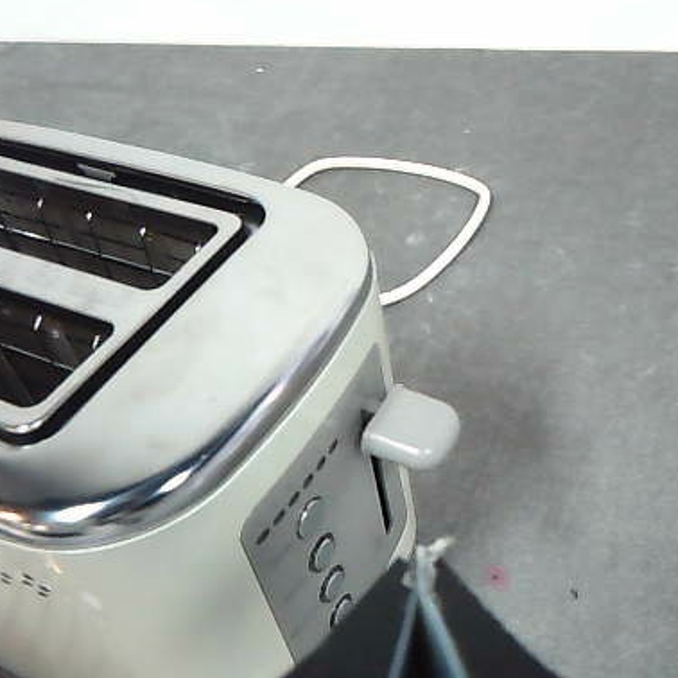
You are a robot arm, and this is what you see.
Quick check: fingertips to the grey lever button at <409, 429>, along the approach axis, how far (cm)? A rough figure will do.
14
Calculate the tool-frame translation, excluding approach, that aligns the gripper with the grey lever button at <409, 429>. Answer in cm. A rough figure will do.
1 left, 3 down
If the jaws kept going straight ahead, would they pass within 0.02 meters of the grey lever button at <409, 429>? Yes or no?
no
